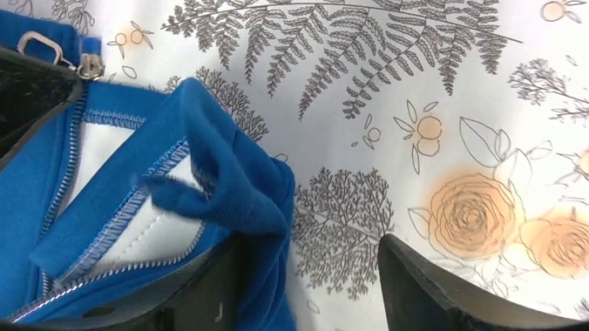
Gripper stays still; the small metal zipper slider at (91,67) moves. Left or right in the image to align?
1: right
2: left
1: right
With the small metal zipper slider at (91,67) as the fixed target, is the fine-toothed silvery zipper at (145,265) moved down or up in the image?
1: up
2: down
1: up
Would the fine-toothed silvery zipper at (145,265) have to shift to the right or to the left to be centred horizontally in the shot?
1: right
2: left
1: right
